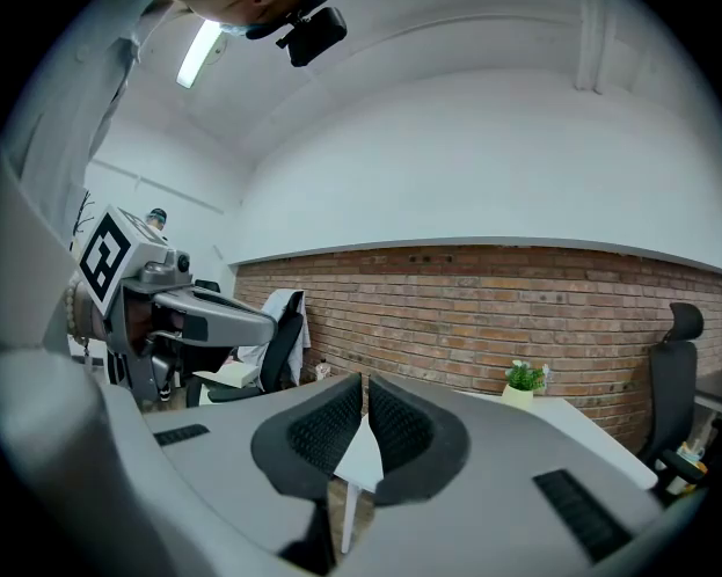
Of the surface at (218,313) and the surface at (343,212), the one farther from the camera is the surface at (343,212).
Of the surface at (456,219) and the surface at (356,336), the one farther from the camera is the surface at (356,336).
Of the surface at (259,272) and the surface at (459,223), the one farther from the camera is the surface at (259,272).
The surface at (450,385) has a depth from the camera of 74.1 cm.
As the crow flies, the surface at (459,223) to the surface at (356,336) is 84.6 cm.
